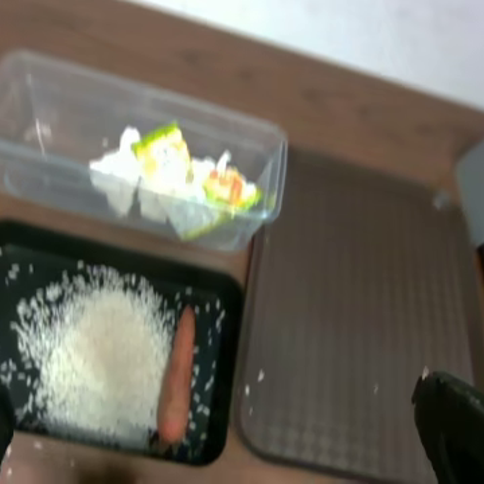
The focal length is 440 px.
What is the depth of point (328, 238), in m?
0.556
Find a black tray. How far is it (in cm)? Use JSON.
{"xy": [50, 253], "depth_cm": 46.6}
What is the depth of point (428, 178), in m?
0.658
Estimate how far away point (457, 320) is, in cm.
53.5
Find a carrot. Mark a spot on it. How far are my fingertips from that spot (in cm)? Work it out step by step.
Where the fingertips would meet: at (205, 397), depth ≈ 9.5 cm
Carrot: at (172, 417), depth ≈ 38.9 cm
Forward = object depth − fingertip depth = 38.9 − 9.5 = 29.4 cm
Right of the fingertips ≈ -3.2 cm
Down from the fingertips ≈ 12.2 cm
Total distance = √(forward² + right² + down²) = √(29.4² + (-3.2)² + 12.2²) = 32.0 cm
